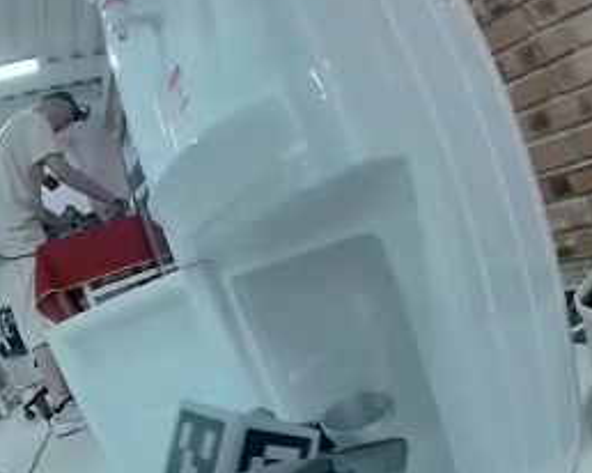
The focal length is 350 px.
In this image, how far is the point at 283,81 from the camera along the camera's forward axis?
171 millimetres

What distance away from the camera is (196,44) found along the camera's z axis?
0.850ft

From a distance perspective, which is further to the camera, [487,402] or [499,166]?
[499,166]

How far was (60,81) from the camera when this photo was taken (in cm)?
301.3

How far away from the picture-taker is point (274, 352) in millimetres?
357

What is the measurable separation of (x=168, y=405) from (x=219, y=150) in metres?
0.394

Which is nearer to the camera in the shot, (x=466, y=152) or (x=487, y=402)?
(x=487, y=402)

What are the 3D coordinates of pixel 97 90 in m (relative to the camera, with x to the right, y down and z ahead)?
(-2.090, -1.574, 3.365)

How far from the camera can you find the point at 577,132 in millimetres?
474

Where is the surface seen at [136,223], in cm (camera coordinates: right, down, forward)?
(-66.4, -6.3, 139.4)

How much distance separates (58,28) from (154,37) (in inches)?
134.03

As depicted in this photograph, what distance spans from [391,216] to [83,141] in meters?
4.320

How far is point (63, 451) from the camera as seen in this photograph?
3.280ft

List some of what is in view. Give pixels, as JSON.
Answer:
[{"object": "cup", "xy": [354, 407]}]

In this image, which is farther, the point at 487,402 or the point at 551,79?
the point at 551,79

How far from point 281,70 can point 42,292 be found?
4.474 ft

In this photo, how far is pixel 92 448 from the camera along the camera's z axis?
936mm

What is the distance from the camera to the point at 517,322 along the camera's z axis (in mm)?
222
